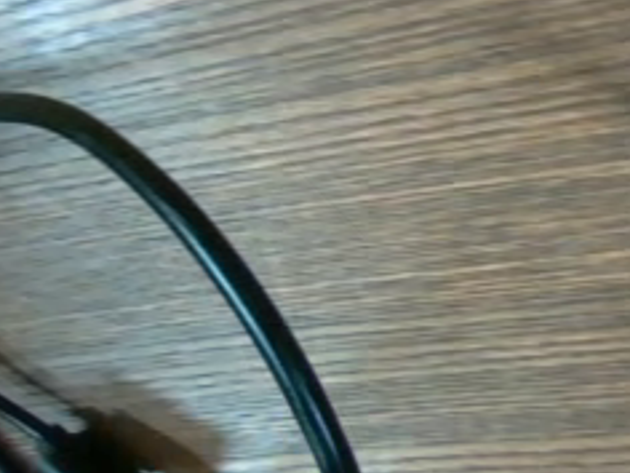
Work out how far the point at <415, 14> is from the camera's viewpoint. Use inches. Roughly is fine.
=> 5 in
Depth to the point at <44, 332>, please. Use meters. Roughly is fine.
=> 0.17 m
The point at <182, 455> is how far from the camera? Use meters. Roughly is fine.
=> 0.17 m
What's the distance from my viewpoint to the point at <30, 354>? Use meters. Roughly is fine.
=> 0.17 m
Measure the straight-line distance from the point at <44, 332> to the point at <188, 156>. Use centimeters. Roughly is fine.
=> 5 cm
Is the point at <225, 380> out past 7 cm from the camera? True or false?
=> true
